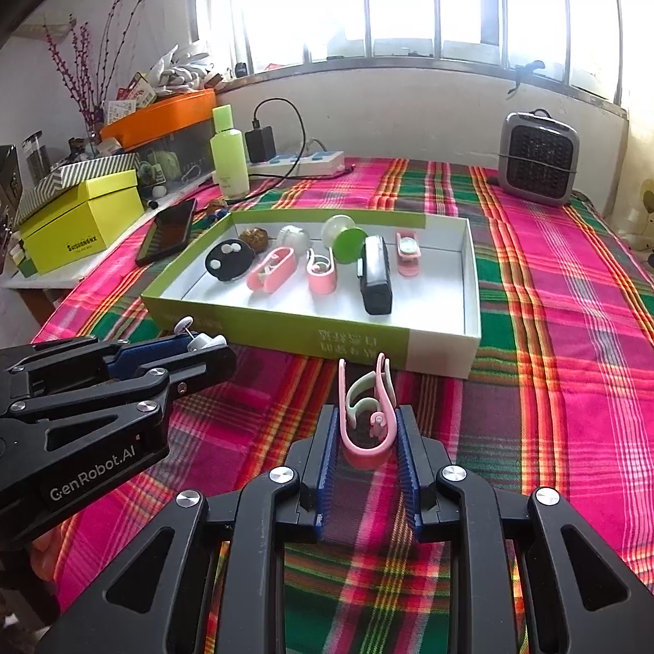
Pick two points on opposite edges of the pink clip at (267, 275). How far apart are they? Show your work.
Real span ≈ 4.7 cm
Endpoints: (253, 290), (293, 250)
Span in the image = √((293 - 253)² + (290 - 250)²) = 57 px
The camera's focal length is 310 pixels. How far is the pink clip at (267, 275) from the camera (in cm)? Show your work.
Distance = focal length × real span / span in the image = 310 × 4.7 / 57 = 25.6 cm
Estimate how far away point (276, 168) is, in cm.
46.4
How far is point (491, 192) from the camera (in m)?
0.40
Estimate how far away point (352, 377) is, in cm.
18.4
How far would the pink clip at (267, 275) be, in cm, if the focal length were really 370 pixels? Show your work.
Distance = focal length × real span / span in the image = 370 × 4.7 / 57 = 30.5 cm
